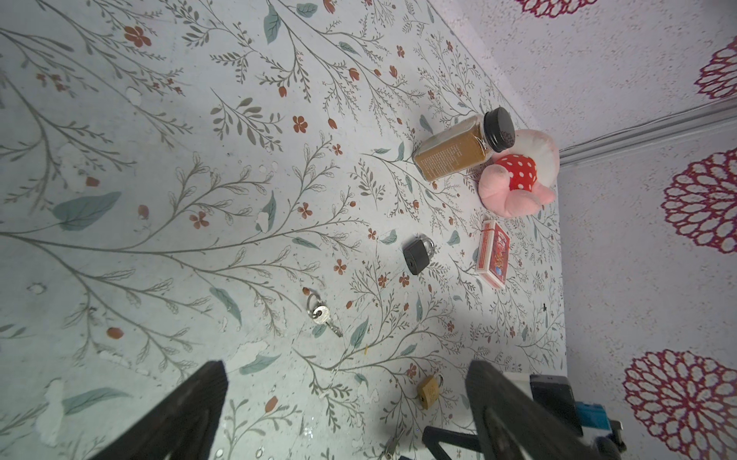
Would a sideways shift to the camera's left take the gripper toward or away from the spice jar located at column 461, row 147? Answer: away from
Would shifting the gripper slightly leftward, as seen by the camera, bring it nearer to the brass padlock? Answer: no
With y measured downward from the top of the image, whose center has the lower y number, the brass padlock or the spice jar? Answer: the spice jar
